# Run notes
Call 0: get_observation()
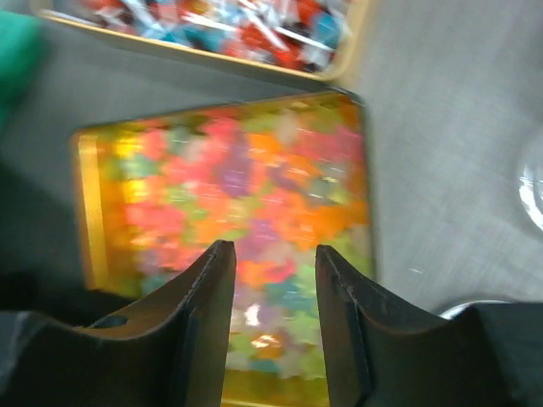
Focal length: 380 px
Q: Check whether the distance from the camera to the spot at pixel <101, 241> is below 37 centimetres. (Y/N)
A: Y
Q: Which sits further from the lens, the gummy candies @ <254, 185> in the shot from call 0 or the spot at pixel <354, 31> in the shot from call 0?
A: the gummy candies @ <254, 185> in the shot from call 0
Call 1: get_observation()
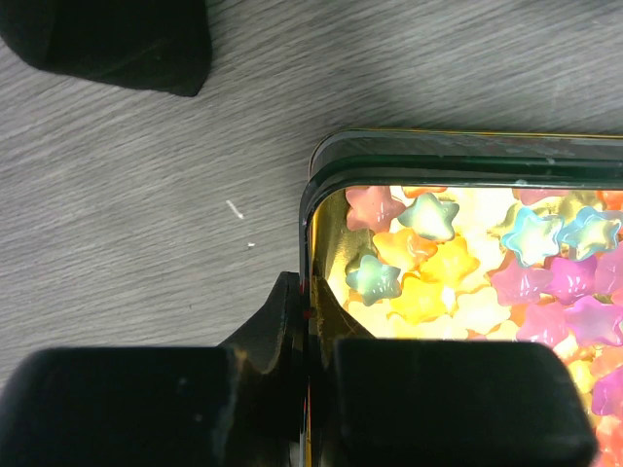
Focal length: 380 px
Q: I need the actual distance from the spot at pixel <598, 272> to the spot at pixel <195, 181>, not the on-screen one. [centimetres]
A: roughly 16.6 centimetres
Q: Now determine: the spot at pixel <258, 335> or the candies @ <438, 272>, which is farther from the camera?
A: the candies @ <438, 272>
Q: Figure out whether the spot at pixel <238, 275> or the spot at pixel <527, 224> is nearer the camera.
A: the spot at pixel <527, 224>
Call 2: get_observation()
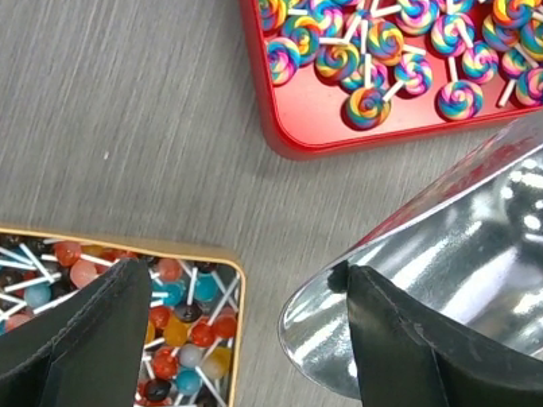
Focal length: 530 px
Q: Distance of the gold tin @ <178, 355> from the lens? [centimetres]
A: roughly 30.1 centimetres
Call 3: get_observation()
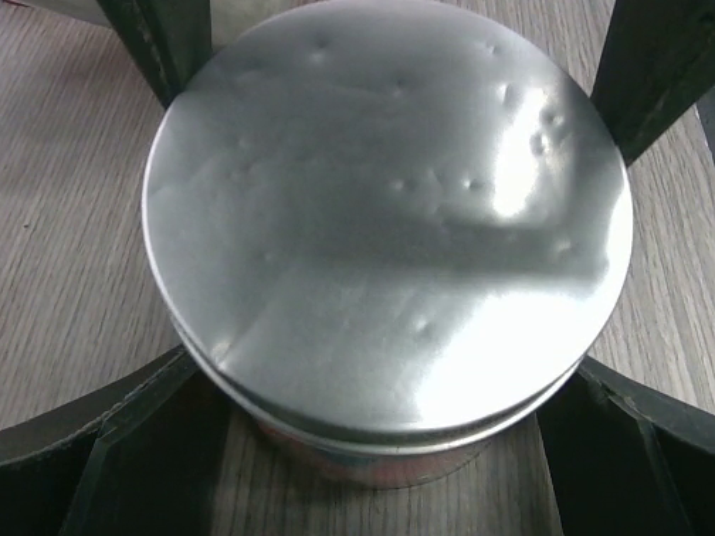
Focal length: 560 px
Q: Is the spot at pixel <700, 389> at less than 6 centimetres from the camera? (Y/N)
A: N
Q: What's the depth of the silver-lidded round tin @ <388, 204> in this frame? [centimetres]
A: roughly 8.9 centimetres
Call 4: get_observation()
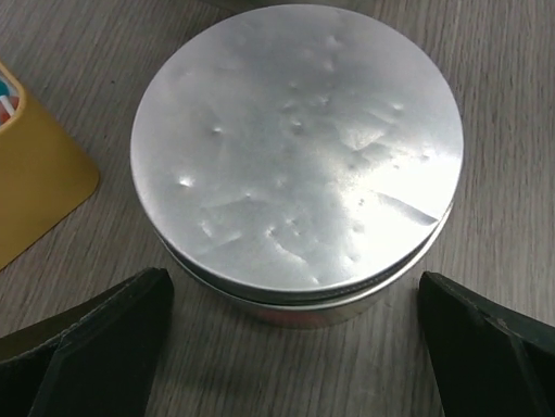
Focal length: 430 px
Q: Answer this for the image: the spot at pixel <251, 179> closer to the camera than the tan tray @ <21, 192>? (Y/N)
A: Y
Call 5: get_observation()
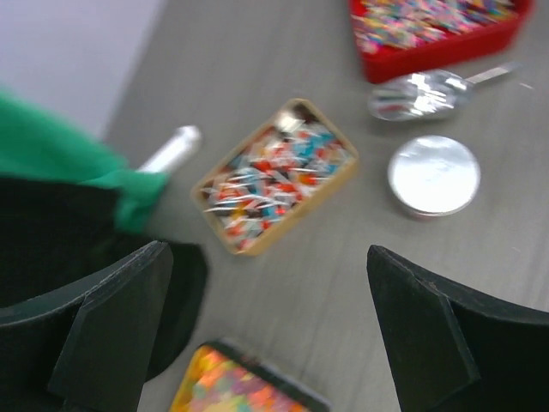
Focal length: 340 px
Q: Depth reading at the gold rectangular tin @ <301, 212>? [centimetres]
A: roughly 42.9 centimetres
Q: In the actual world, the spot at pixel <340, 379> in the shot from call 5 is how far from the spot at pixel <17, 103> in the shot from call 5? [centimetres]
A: roughly 42.4 centimetres
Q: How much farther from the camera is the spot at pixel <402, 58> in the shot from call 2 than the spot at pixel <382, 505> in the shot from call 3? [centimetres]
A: 17.5 centimetres
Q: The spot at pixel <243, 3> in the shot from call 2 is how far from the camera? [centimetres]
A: roughly 29.7 centimetres
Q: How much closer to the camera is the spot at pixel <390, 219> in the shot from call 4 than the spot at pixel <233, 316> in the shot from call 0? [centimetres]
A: 15.4 centimetres
